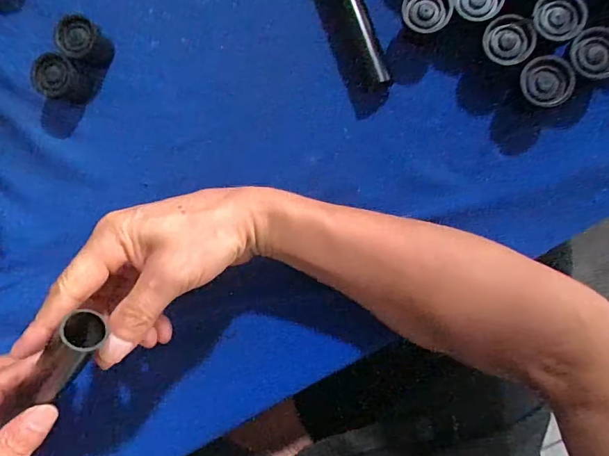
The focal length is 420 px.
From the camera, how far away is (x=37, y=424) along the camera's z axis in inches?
10.71

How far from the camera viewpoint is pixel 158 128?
1.195 ft

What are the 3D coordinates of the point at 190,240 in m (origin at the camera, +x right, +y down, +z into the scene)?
(-0.069, 0.007, 0.254)

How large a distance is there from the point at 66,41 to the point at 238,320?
26.2cm

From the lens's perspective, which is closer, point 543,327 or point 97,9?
point 543,327

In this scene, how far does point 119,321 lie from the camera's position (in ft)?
0.819

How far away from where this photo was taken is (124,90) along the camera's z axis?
36.5 centimetres

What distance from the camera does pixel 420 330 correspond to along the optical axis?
0.958ft

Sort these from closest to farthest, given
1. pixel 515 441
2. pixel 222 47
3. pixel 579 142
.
1. pixel 579 142
2. pixel 222 47
3. pixel 515 441

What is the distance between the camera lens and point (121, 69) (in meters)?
0.364

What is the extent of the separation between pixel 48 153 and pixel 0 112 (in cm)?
5.6

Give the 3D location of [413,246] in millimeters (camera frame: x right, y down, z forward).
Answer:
(69, 12, 270)

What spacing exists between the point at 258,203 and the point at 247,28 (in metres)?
0.167

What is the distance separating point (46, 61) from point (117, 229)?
0.187 meters

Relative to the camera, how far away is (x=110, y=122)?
0.367 metres

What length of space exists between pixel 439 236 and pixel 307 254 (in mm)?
87

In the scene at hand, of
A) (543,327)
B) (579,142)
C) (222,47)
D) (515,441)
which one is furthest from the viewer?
(515,441)

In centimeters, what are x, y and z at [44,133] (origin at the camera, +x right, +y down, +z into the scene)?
(-22.7, -8.3, 37.0)

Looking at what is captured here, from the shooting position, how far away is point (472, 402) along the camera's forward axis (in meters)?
0.393

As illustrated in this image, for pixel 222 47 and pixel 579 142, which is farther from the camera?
pixel 222 47

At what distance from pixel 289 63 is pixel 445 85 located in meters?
0.125

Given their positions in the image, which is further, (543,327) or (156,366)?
(156,366)

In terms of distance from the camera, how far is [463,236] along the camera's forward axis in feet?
0.889
